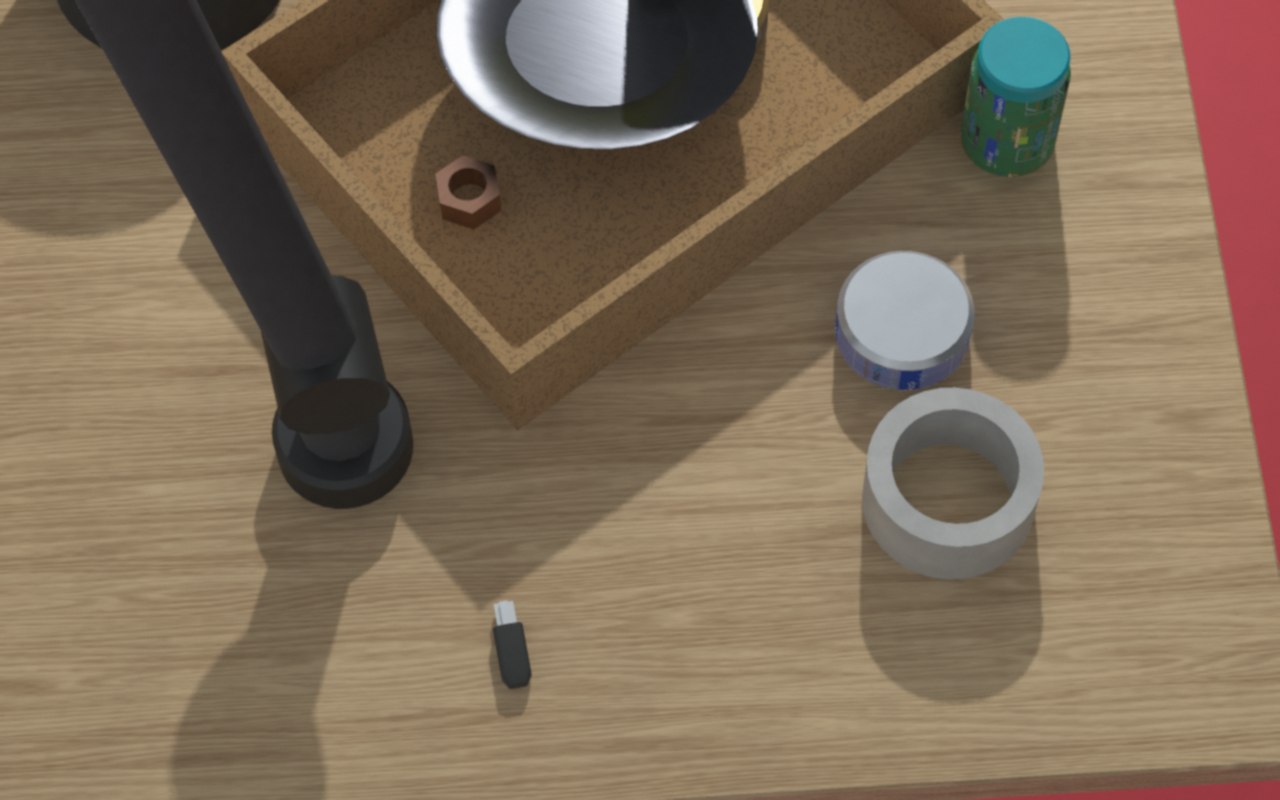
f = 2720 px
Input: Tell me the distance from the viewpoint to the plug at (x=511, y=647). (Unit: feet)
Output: From the viewpoint of this photo, the plug at (x=511, y=647) is 5.3 ft away.
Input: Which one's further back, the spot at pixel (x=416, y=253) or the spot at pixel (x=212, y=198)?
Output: Seen from the camera, of the spot at pixel (x=416, y=253) and the spot at pixel (x=212, y=198) the further one is the spot at pixel (x=416, y=253).
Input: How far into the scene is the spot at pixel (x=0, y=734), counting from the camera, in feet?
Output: The depth of the spot at pixel (x=0, y=734) is 5.2 ft.
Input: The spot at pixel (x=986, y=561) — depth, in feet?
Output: The camera sees the spot at pixel (x=986, y=561) at a depth of 5.3 ft.
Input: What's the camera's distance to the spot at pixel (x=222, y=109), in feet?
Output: The spot at pixel (x=222, y=109) has a depth from the camera of 4.3 ft.
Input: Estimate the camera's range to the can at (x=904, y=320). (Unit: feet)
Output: Relative to the camera, the can at (x=904, y=320) sits at a depth of 5.5 ft.
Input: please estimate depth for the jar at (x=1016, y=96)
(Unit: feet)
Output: The camera is separated from the jar at (x=1016, y=96) by 5.5 ft.
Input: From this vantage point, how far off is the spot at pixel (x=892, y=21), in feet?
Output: In camera coordinates, the spot at pixel (x=892, y=21) has a depth of 6.0 ft.
